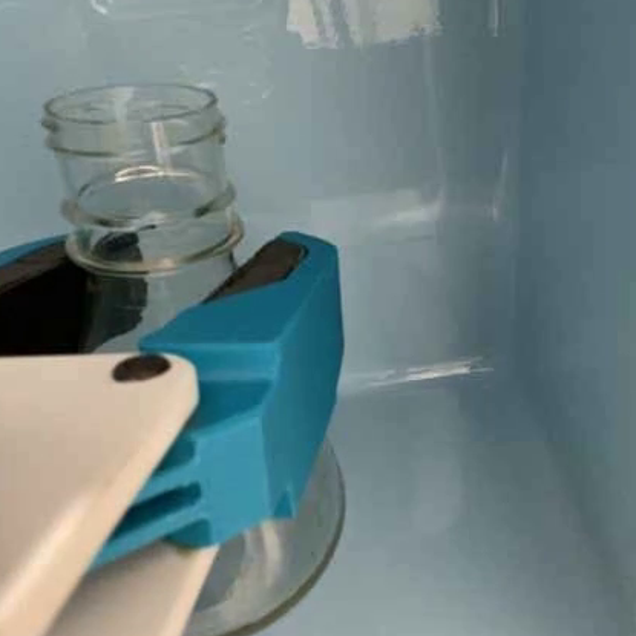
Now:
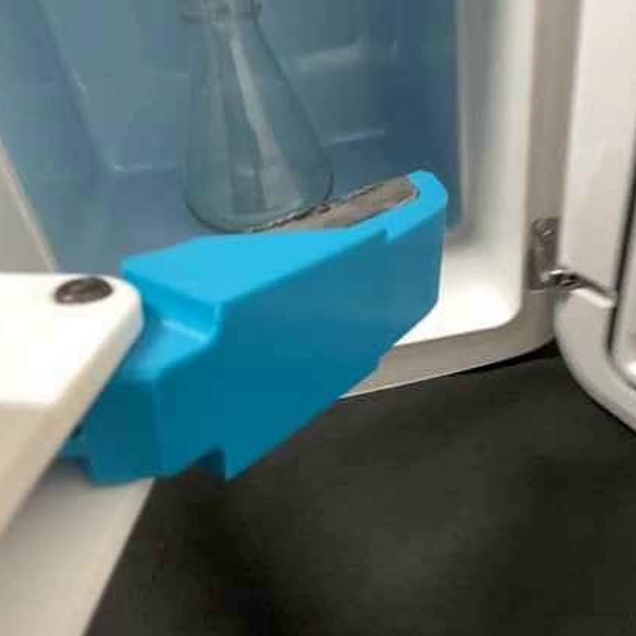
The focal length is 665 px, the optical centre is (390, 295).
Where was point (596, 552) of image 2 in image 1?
out of view
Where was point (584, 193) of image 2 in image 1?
out of view
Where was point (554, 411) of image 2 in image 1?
out of view
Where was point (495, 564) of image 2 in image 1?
out of view
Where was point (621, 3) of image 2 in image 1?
out of view
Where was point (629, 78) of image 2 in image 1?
out of view
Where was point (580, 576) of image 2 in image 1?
out of view
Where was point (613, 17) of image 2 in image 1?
out of view
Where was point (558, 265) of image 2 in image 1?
out of view
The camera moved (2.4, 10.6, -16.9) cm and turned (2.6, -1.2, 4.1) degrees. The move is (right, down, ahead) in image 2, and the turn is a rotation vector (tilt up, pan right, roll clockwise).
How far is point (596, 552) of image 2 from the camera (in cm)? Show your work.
Match in image 1: out of view, so can't triangulate
Depth by eye ≈ 23.4 cm
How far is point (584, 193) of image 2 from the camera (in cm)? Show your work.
Match in image 1: out of view, so can't triangulate
Depth by eye ≈ 23.9 cm
